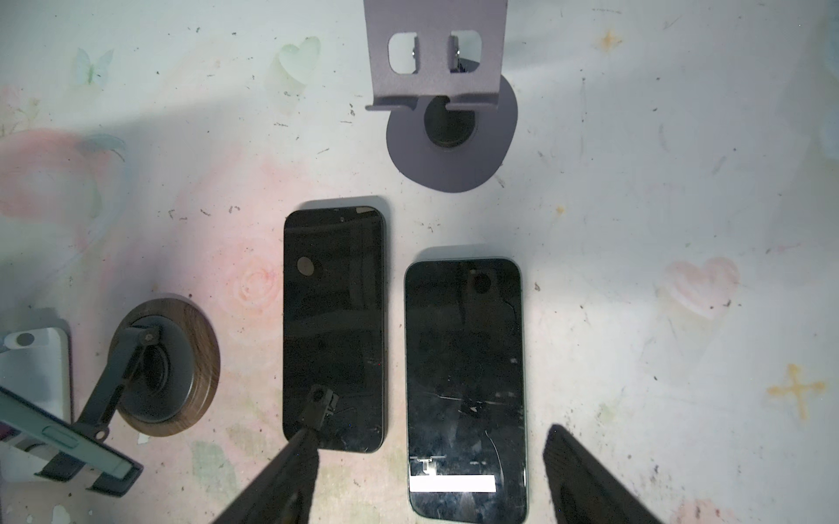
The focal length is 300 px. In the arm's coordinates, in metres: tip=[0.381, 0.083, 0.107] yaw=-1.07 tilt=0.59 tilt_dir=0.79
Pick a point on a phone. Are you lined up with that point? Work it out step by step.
Phone: at (464, 352)
Spot straight below the gripper: (450, 374)
Gap right in the picture ≈ 0.009 m
Gap up in the picture ≈ 0.013 m
Picture right, in the arm's axes = (cos(yaw), sin(yaw)) = (cos(-1.07), sin(-1.07)) = (0.480, -0.877)
Picture up, in the arm's axes = (-sin(yaw), cos(yaw)) = (0.877, 0.480)
Move = gap right × picture right + gap up × picture up = 0.009 × (0.480, -0.877) + 0.013 × (0.877, 0.480) = (0.016, -0.002) m
Goal = tip + move = (0.381, 0.083) + (0.016, -0.002) = (0.397, 0.081) m
Length of the move = √(0.016² + (-0.002)²) = 0.016 m
Lined up (within 0.02 m)? 0.016 < 0.02, so yes
